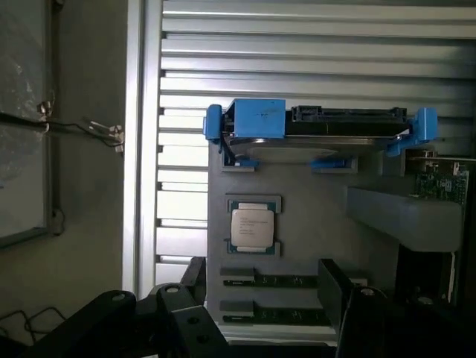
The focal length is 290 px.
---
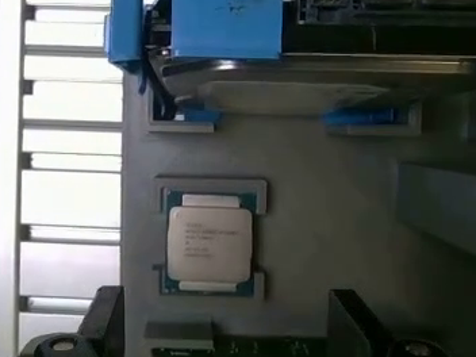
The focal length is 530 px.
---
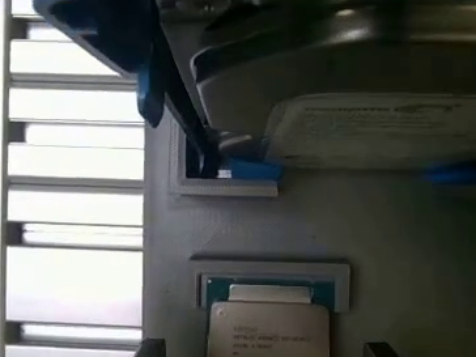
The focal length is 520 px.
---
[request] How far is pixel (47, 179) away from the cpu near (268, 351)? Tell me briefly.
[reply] roughly 10.7 cm
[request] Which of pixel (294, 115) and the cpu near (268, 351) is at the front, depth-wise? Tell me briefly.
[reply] Pixel (294, 115) is nearer.
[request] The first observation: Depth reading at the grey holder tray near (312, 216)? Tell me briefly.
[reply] The depth is 30.4 cm.
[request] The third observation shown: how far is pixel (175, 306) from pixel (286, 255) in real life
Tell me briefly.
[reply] Roughly 4.6 cm.
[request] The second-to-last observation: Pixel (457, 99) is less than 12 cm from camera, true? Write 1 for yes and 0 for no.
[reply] 0
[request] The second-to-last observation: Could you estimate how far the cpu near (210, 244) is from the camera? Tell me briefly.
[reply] 27.0 cm, roughly.
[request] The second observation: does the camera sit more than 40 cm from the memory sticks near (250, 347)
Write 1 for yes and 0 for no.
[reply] 0
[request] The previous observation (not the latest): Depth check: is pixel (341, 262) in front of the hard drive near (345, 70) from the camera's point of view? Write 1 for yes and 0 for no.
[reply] 0
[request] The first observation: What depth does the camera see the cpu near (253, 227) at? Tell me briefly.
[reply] 29.2 cm.
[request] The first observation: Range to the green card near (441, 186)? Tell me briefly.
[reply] Close to 24.3 cm.
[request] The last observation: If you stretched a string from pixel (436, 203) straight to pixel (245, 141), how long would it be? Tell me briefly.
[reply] Estimated: 10.1 cm.
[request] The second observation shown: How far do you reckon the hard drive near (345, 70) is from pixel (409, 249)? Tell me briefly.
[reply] 17.7 cm or so.
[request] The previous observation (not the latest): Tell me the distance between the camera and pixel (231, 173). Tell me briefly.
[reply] The depth is 28.0 cm.
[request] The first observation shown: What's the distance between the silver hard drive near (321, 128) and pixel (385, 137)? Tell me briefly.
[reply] Estimated: 3.5 cm.
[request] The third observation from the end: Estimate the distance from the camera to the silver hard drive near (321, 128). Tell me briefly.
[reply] Its depth is about 15.3 cm.
